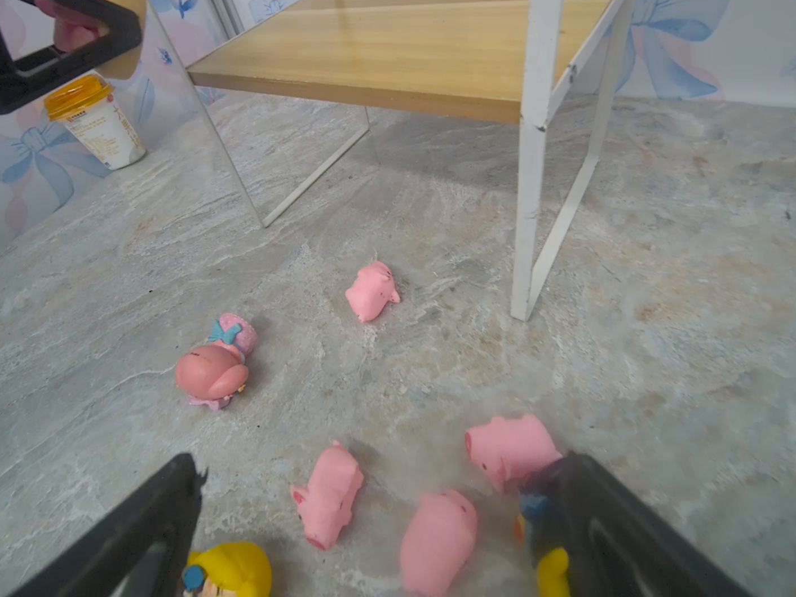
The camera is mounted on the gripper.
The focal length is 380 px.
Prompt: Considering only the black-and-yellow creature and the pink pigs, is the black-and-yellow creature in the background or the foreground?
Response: the foreground

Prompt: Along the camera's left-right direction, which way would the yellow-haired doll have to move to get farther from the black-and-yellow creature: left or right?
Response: left

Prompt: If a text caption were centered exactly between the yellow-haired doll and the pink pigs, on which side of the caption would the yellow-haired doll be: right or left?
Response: left

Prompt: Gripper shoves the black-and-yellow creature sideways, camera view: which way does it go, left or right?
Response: right

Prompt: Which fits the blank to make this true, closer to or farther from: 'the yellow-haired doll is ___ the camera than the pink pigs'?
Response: closer to

